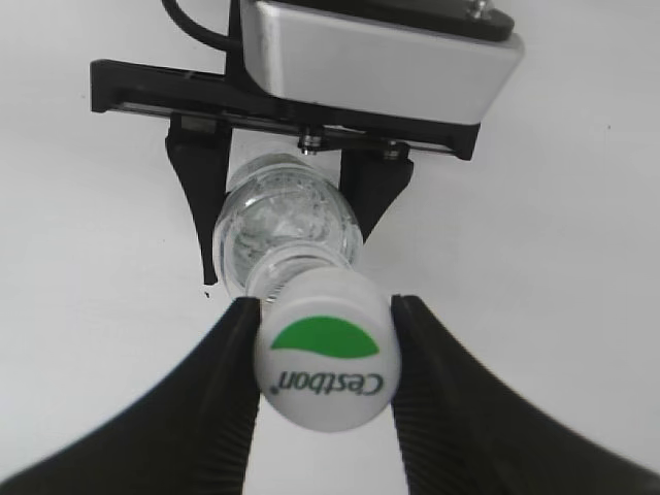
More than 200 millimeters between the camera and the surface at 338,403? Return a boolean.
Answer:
false
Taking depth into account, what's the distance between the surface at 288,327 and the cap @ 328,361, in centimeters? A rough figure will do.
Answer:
about 1 centimeter
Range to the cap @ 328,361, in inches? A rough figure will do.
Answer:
about 4 inches
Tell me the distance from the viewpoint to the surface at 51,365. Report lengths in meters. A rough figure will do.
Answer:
about 0.29 meters
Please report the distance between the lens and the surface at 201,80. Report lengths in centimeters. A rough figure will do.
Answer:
about 19 centimeters
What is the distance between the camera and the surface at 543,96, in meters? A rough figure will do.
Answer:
about 0.32 meters
